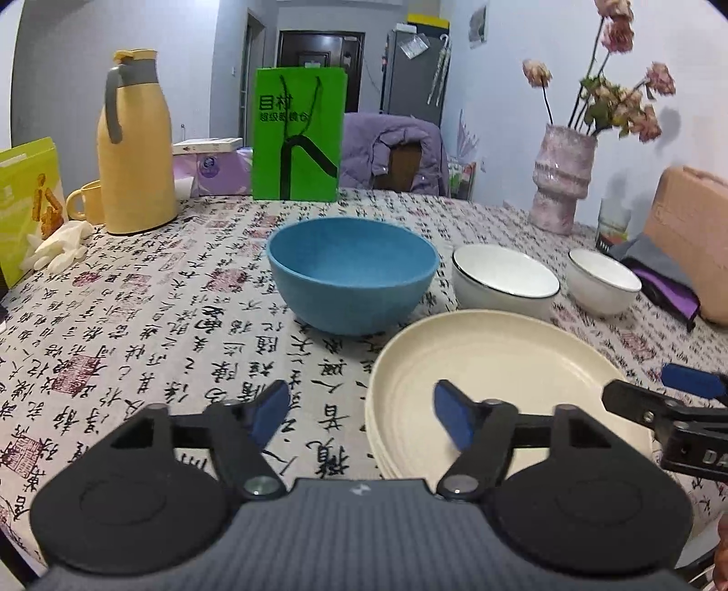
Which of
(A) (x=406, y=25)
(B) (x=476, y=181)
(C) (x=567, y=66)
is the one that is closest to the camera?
(C) (x=567, y=66)

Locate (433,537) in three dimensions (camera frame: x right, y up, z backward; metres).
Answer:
(0.012, -0.039, -0.046)

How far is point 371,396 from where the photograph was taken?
0.627 feet

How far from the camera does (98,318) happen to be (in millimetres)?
281

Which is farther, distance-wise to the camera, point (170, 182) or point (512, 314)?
point (170, 182)

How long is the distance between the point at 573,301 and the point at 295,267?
14.39 inches

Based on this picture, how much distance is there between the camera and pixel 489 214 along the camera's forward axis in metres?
0.723

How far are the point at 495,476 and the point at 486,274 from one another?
328mm

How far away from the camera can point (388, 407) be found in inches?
8.28

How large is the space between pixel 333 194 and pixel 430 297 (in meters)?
0.377

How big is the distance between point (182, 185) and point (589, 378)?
73.6 cm

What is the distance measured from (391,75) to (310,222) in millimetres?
3051

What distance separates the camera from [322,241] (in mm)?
351

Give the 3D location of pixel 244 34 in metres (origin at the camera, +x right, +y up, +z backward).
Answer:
(-1.214, 2.765, -2.535)

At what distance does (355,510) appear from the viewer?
53 mm

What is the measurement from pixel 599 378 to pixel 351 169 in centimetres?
120.6

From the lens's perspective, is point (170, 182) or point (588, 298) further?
point (170, 182)

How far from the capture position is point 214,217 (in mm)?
548

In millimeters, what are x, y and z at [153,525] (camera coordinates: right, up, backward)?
(-36, -38, -41)

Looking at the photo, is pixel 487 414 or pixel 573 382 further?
pixel 573 382

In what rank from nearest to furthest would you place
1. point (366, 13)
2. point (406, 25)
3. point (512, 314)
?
1. point (512, 314)
2. point (406, 25)
3. point (366, 13)

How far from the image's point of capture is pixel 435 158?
1207 mm

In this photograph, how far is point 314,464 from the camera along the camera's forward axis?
0.628 ft
